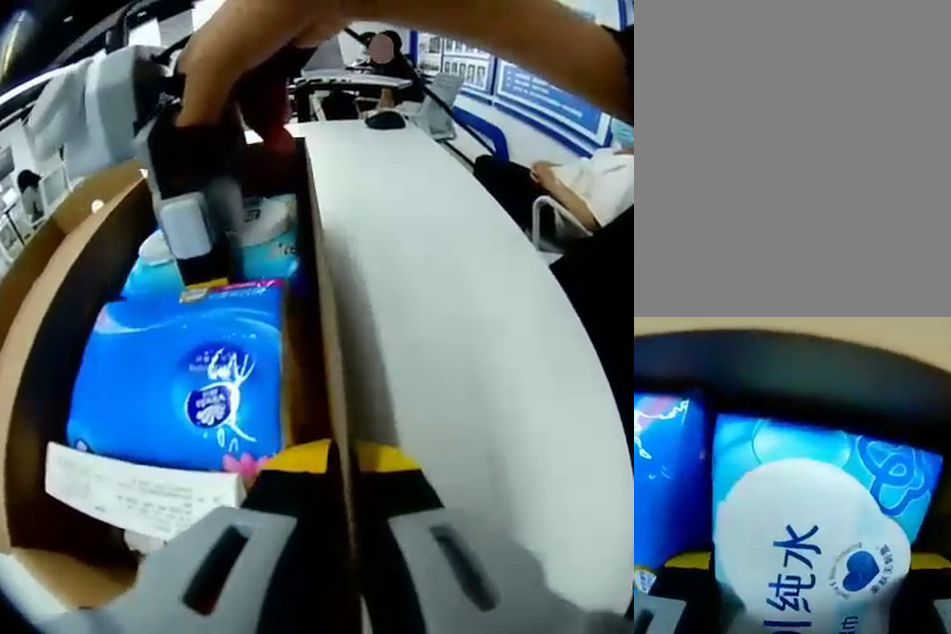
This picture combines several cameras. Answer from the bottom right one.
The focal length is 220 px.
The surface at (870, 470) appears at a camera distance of 8.0 centimeters.
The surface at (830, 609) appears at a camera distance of 7.4 centimeters.
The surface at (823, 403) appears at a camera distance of 7.4 centimeters.
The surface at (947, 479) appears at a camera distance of 8.2 centimeters.
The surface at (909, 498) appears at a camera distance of 8.1 centimeters.
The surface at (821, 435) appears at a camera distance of 7.9 centimeters.
